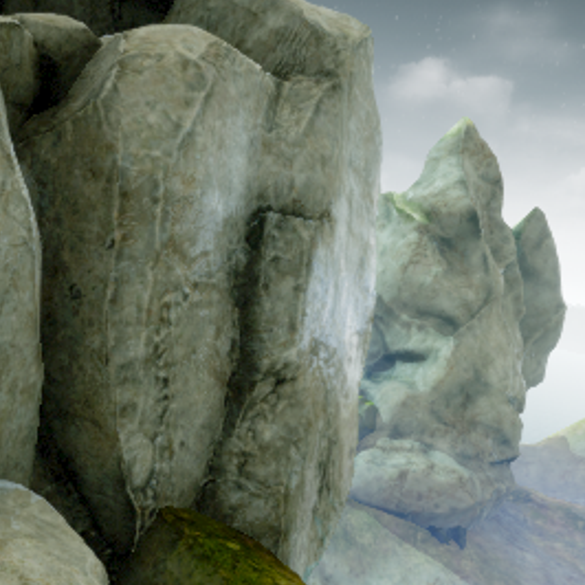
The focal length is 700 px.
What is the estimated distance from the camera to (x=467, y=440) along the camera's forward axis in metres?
53.8

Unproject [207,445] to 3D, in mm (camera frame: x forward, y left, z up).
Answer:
(10559, 1304, -2335)

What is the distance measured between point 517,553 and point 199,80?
49212 millimetres

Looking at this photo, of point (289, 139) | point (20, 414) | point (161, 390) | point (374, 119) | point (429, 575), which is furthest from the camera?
point (429, 575)

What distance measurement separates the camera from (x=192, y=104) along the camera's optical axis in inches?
358

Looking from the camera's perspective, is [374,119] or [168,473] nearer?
[168,473]

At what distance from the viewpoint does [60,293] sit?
29.1 ft

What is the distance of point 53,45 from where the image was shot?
963cm

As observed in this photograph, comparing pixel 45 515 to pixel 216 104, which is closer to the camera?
pixel 45 515

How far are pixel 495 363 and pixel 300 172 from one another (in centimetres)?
4779

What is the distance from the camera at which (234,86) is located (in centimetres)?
1011

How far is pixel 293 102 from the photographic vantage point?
12405 mm

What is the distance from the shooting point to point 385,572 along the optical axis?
45280mm

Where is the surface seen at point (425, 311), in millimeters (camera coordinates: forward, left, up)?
(58041, -9555, -1765)

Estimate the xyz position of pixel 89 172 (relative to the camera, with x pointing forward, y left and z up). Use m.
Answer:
(8.71, 2.55, 1.49)

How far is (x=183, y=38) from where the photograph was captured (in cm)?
984

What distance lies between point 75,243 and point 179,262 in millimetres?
1377

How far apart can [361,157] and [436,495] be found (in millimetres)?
38647

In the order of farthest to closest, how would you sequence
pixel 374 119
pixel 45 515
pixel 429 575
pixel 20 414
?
pixel 429 575, pixel 374 119, pixel 20 414, pixel 45 515

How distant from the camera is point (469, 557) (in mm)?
48106

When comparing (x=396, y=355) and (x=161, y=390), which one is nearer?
(x=161, y=390)

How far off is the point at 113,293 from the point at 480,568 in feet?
148

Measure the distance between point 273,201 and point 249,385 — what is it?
2912mm
